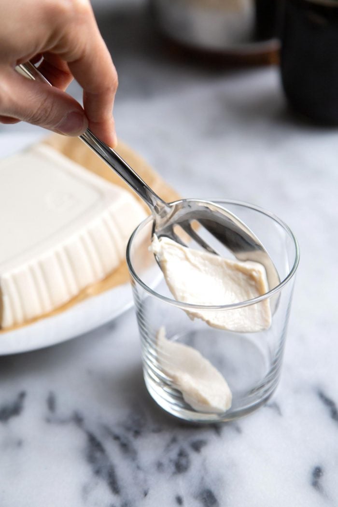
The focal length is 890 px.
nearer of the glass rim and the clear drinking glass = glass rim
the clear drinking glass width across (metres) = 0.077
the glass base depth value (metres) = 0.460
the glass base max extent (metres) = 0.067
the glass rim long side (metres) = 0.076
